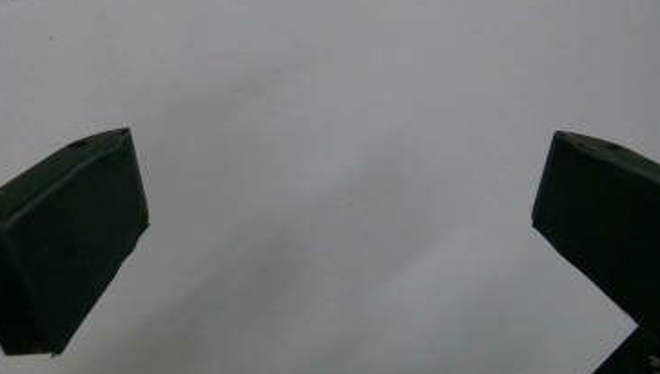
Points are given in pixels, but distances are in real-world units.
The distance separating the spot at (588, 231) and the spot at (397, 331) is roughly 3 in.
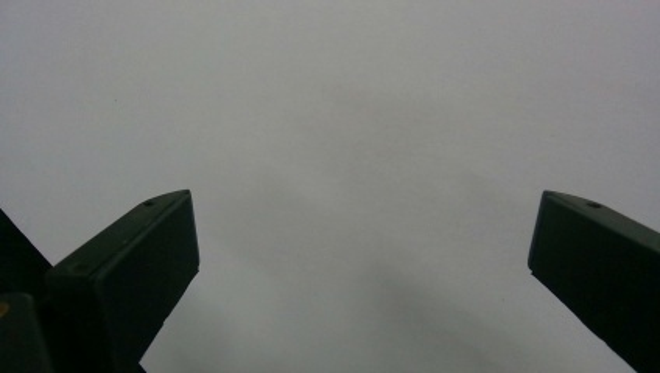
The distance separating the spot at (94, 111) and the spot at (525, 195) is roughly 10 in.
